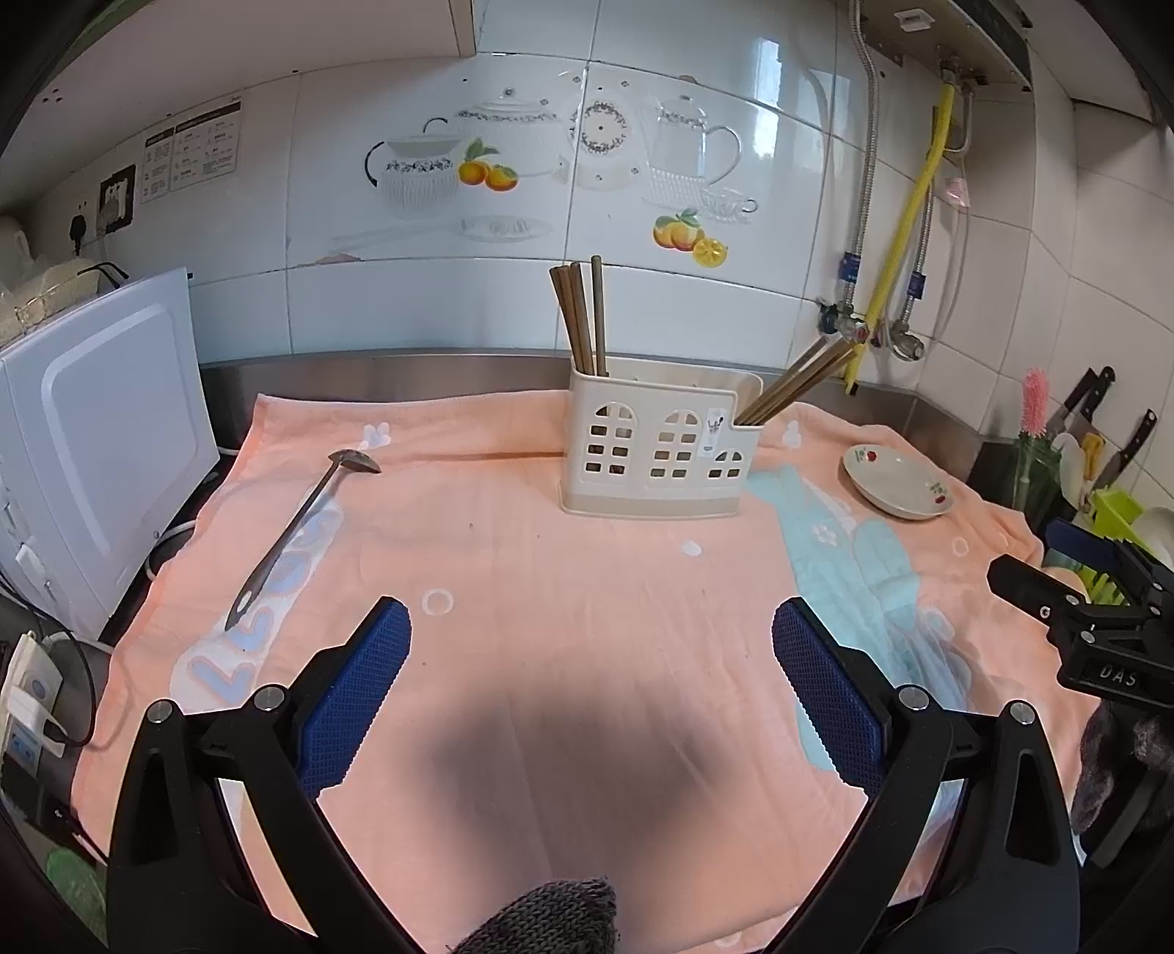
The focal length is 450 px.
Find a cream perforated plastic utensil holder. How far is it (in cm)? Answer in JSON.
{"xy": [654, 442], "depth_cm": 40.7}
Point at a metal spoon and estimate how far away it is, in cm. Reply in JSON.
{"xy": [344, 459], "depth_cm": 41.0}
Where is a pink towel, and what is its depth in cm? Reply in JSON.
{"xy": [588, 710], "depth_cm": 26.1}
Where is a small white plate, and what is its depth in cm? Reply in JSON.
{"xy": [890, 478], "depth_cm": 57.2}
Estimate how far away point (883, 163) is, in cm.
43.3
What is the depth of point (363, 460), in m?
0.42
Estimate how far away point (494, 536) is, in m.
0.40
